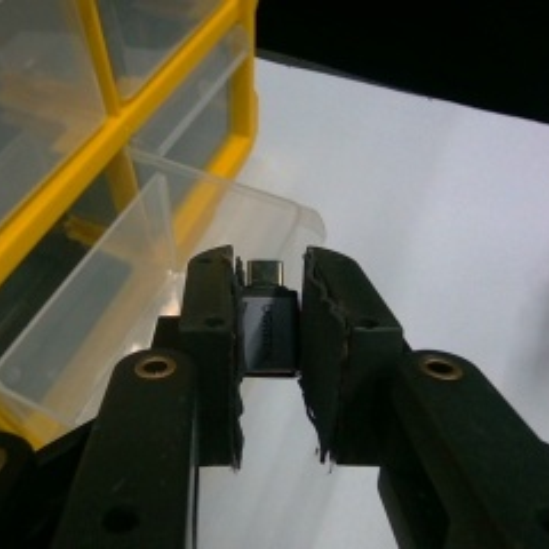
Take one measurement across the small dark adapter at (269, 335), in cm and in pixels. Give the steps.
Physical size ≈ 2.2 cm
Opposite edges: (269, 261), (269, 376)
Apparent size = 376 - 261 = 115 px
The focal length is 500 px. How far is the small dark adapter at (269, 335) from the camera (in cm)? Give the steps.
Depth = focal length * physical size / apparent size = 500 * 2.2 / 115 = 9.6 cm
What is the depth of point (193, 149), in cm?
29.9
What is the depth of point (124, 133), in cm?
21.9
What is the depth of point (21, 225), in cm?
18.1
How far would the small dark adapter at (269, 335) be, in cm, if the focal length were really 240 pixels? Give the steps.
Depth = focal length * physical size / apparent size = 240 * 2.2 / 115 = 4.6 cm
